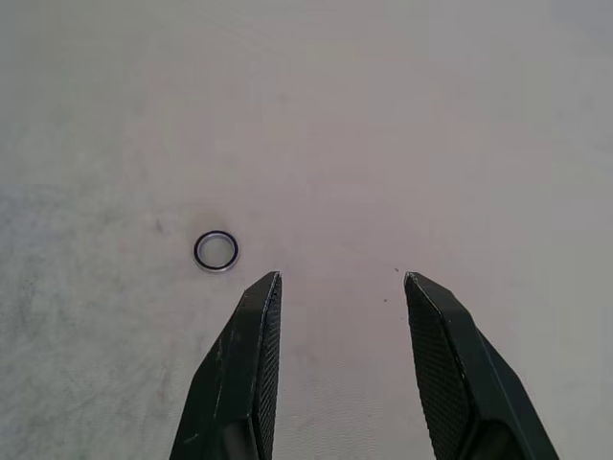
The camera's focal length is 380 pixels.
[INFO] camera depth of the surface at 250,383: 6.5 centimetres
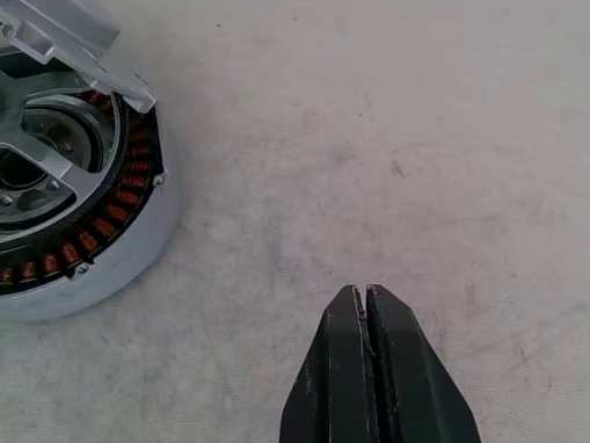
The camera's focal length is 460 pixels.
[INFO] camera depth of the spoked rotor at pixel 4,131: 13.5 centimetres
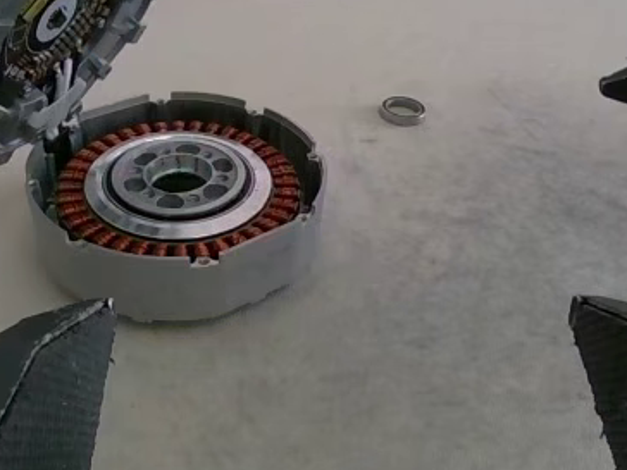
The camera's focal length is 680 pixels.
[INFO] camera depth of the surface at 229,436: 14.4 centimetres
